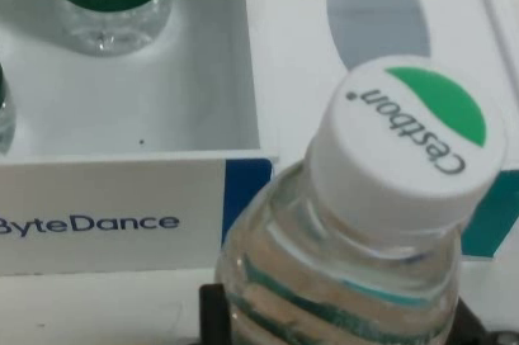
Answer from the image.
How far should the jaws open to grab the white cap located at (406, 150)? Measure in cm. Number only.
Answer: 3.1
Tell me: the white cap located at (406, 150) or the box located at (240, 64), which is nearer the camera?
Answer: white cap
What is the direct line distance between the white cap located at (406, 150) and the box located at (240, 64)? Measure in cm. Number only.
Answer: 21.5
